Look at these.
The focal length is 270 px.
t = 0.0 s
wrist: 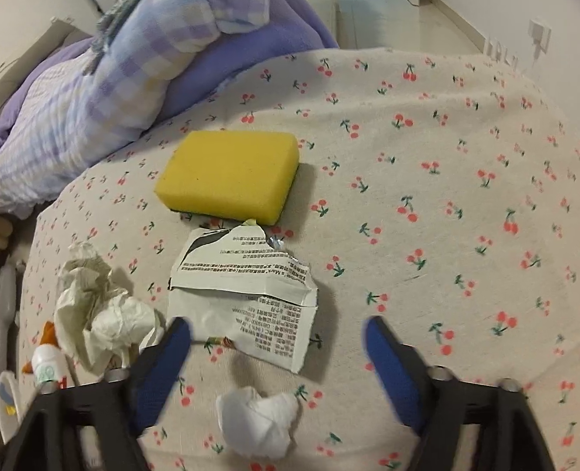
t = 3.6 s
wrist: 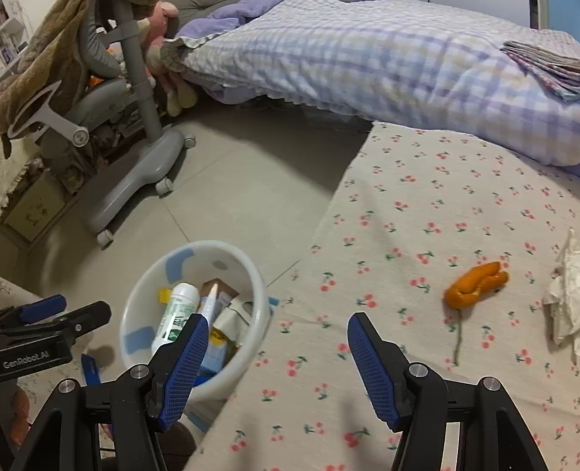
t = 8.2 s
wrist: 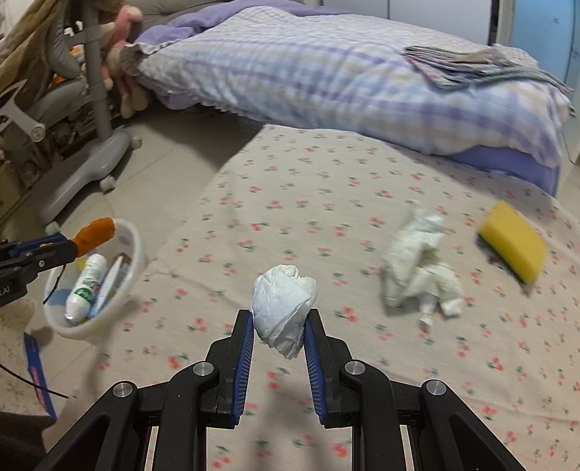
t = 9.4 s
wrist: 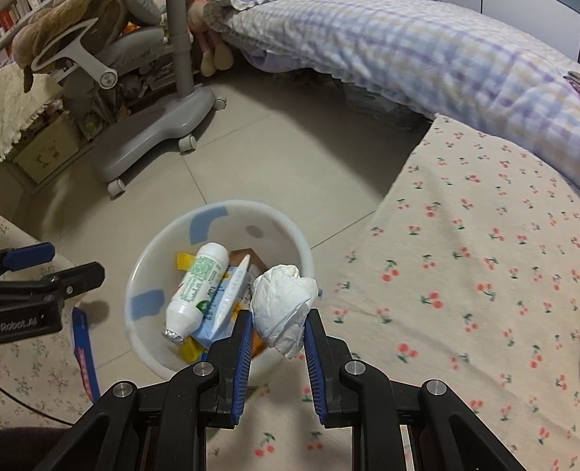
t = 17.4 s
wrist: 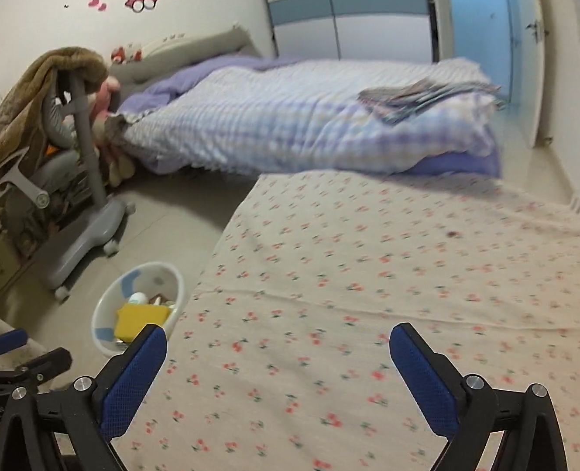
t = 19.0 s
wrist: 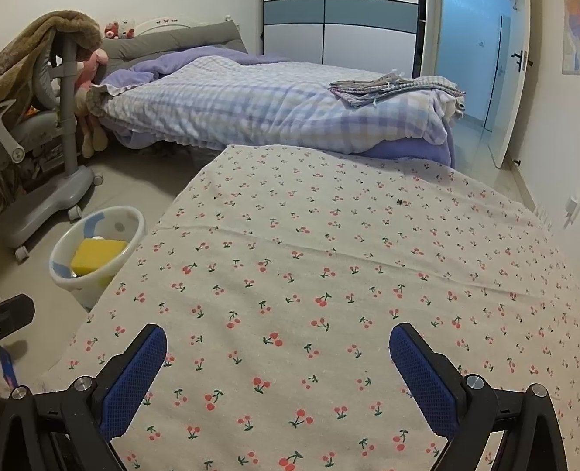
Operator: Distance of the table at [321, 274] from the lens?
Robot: The table at [321, 274] sits about 287 mm away.
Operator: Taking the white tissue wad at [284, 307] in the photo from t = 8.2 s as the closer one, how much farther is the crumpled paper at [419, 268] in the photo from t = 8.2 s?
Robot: About 90 mm.
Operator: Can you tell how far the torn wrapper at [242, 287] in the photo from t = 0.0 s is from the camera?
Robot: About 131 mm.
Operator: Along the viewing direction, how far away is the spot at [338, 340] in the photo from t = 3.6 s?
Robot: That's 196 mm.
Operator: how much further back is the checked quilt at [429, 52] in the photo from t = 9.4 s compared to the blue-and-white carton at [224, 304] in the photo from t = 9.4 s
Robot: I'd say 99 mm.
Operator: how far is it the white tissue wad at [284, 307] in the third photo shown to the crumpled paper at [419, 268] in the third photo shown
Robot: Around 141 mm.
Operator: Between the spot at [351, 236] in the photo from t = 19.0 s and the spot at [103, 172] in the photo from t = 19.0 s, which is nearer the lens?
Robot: The spot at [351, 236] in the photo from t = 19.0 s is nearer.
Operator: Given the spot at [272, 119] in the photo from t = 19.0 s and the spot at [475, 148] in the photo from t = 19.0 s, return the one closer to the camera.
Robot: The spot at [272, 119] in the photo from t = 19.0 s is closer.
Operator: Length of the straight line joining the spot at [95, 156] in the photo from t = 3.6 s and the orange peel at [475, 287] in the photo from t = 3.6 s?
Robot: approx 1717 mm
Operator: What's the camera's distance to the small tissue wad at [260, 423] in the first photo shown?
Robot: 99 mm or so.
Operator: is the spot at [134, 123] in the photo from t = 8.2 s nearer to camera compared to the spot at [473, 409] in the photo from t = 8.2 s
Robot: no
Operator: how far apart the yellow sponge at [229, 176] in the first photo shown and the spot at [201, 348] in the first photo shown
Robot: Somewhere around 104 mm.
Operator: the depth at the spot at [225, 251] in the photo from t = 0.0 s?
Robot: About 150 mm from the camera.
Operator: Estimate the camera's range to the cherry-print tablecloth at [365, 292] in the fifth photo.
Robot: Estimated at 303 mm.
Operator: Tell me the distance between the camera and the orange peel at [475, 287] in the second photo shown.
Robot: 173 mm or so.
